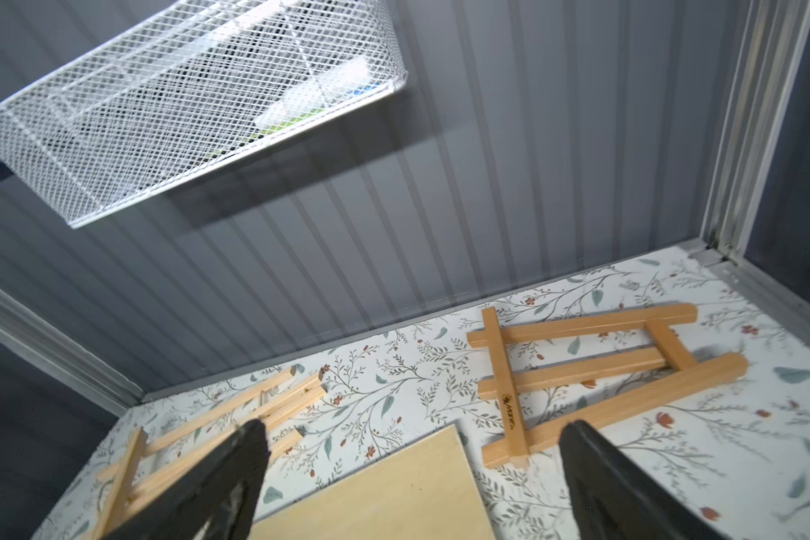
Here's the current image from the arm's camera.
- How far do I shift left or right to line up with the wooden easel at [694, 377], in inches? Just the number. Use signs: + is right.
= +11.1
- How far must you still advance to be level with the wooden easel at [694, 377], in inches? Just the number.
= 6.7
